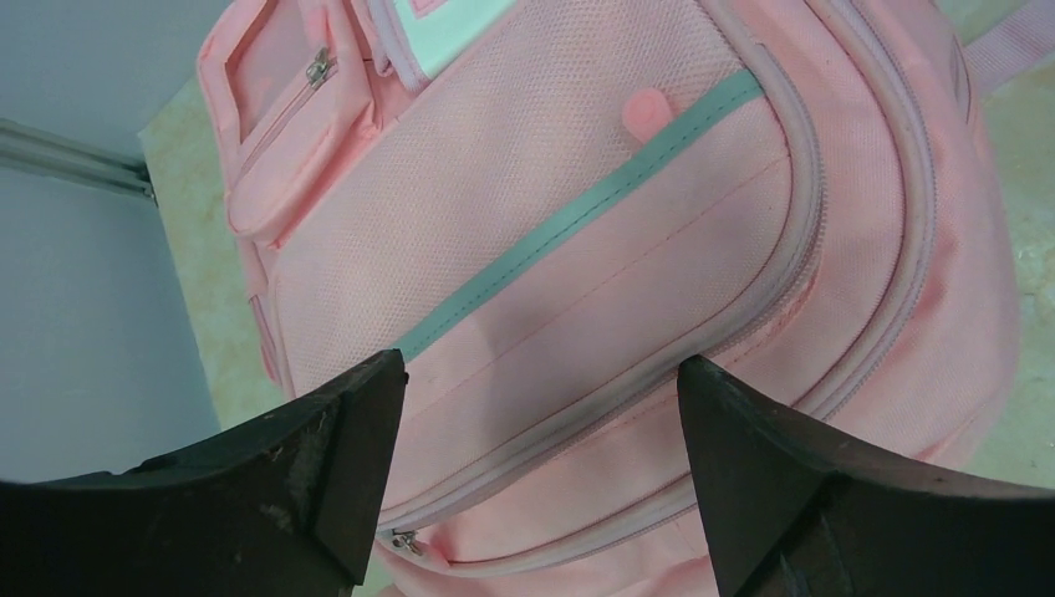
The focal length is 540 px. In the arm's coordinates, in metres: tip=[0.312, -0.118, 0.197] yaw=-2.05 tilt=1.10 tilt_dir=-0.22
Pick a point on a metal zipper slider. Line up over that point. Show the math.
Metal zipper slider: pixel (320, 65)
Going straight down, the gripper lands at: (567, 371)
Gap right in the image ≈ -0.113 m
Gap up in the image ≈ 0.133 m
Image right, in the arm's axes = (cos(yaw), sin(yaw)) = (cos(-2.05), sin(-2.05)) = (-0.461, -0.887)
Image up, in the arm's axes = (-sin(yaw), cos(yaw)) = (0.887, -0.461)
Move = gap right × image right + gap up × image up = -0.113 × (-0.461, -0.887) + 0.133 × (0.887, -0.461) = (0.170, 0.039) m
Goal = tip + move = (0.312, -0.118) + (0.170, 0.039) = (0.482, -0.079) m
Length of the move = √(0.170² + 0.039²) = 0.174 m
Lined up to begin with (within 0.02 m)? 0.174 ≥ 0.02, so no
